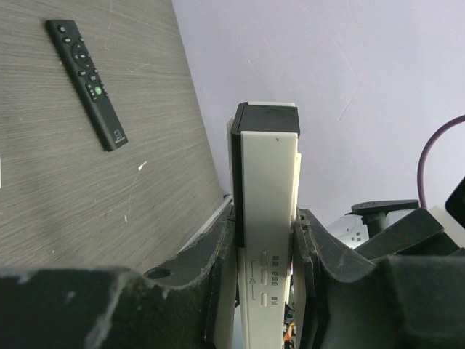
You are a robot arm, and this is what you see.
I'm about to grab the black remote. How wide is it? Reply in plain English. About 1.3in.
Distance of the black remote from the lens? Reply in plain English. 13.4in from the camera.
